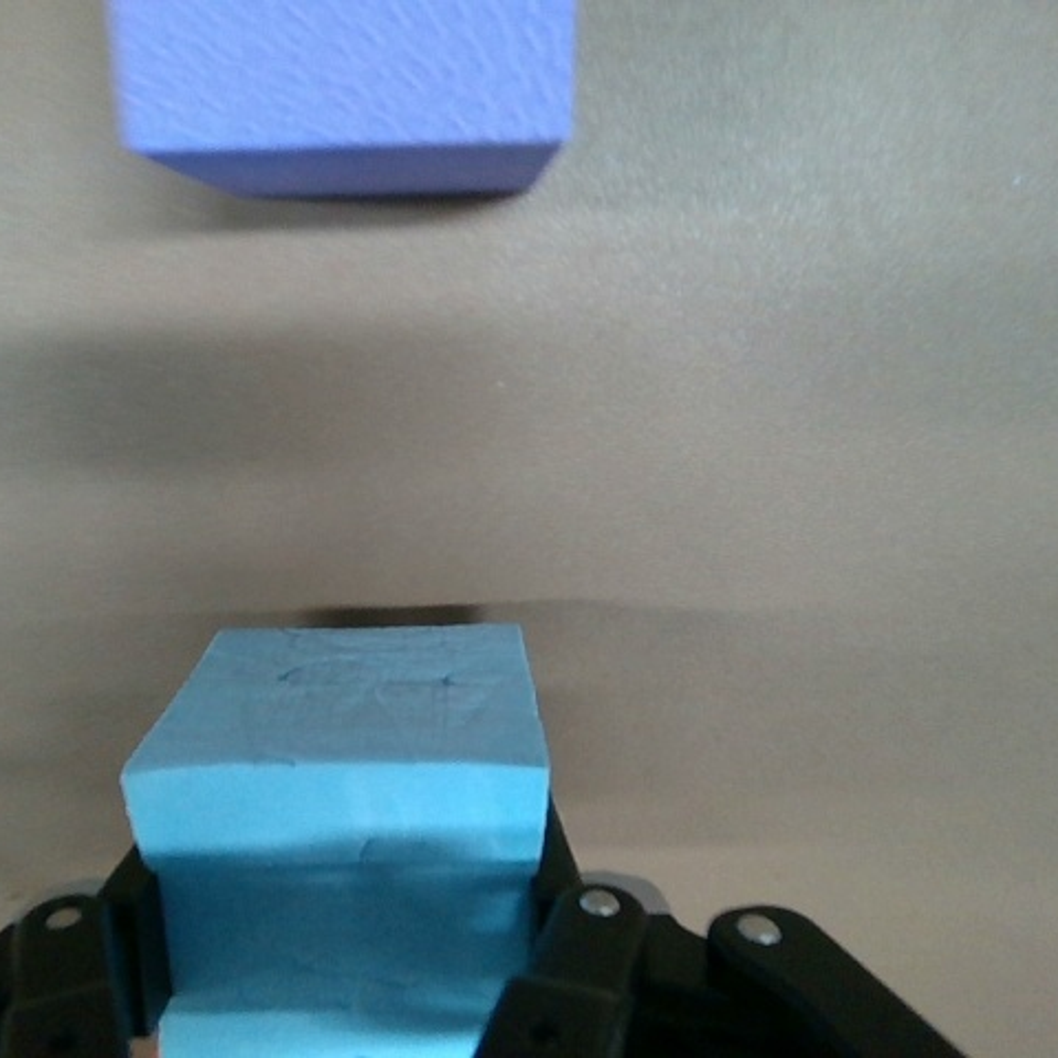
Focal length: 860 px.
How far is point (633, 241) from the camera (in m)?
0.16
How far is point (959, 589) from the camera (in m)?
0.18
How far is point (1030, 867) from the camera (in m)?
0.20
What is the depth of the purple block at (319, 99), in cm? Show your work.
Real span ~ 5.7 cm
Edges: (117, 99), (574, 99)
Apparent span = 574 - 117 = 457 px
Distance = focal length * real span / apparent span = 860 * 5.7 / 457 = 10.7 cm
